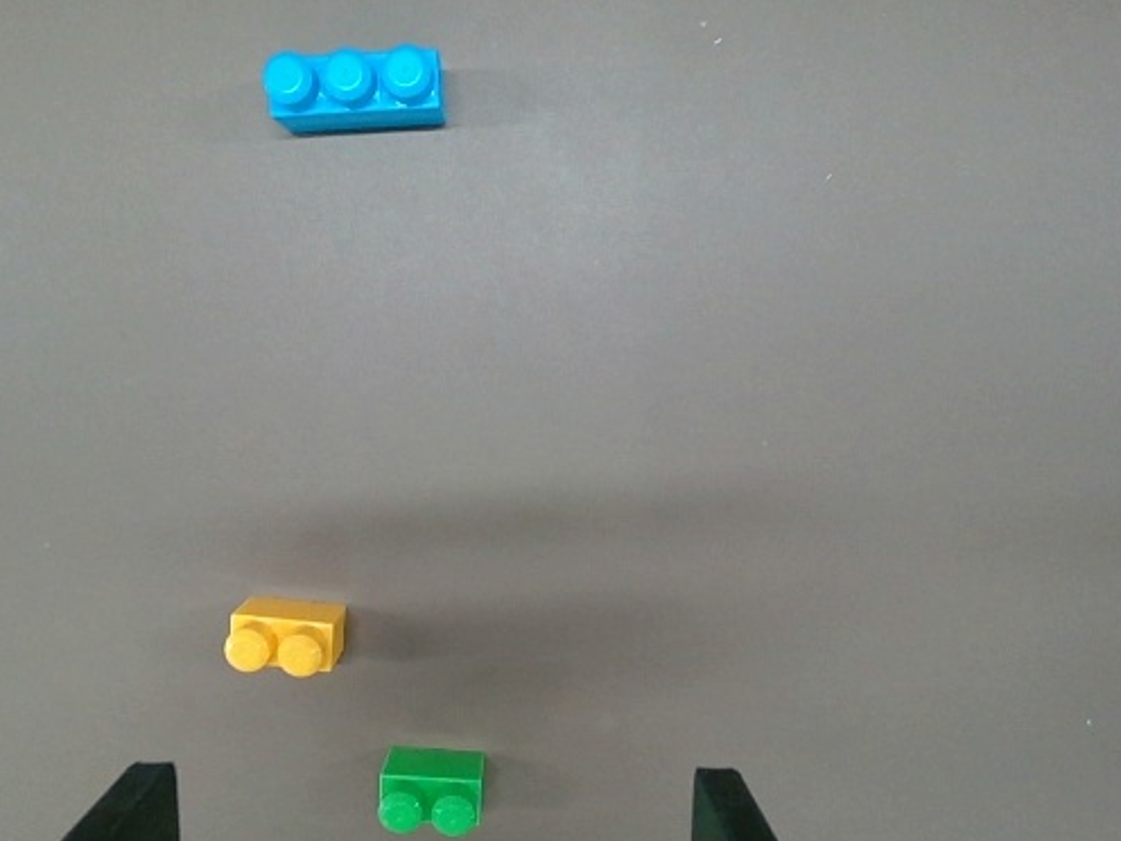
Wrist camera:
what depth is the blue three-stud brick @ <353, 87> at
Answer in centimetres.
Roughly 45.8cm
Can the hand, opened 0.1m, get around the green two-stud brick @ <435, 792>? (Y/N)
Y
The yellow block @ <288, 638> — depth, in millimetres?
Roughly 510mm
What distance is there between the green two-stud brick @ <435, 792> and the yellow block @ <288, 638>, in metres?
Roughly 0.131m
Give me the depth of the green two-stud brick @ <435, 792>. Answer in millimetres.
Roughly 531mm
